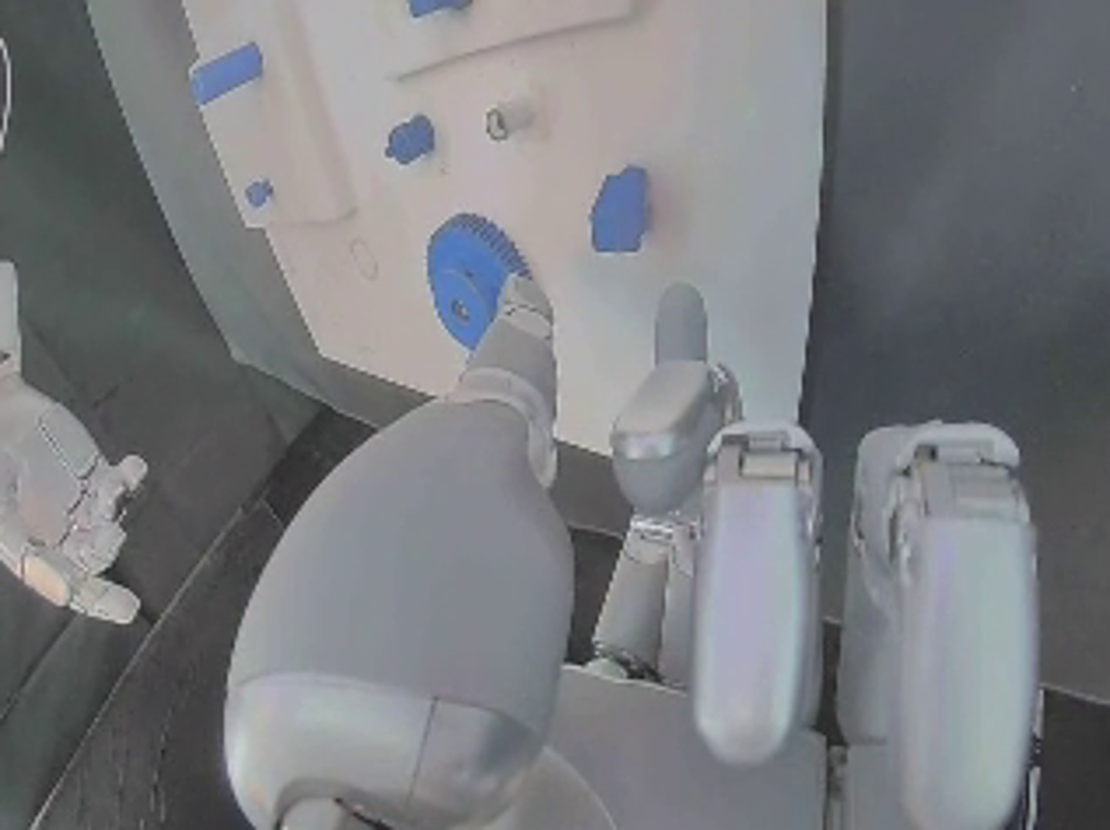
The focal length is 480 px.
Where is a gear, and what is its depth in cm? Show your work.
Pixel: (470, 285)
Opposite edges: (439, 313), (496, 229)
Apparent size = √((496 - 439)² + (313 - 229)²) = 102 px
Real size ≈ 4.6 cm
Depth = focal length · real size / apparent size = 480 · 4.6 / 102 = 21.6 cm
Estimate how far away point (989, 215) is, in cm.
10.0
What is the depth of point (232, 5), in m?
0.203
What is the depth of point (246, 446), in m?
1.158
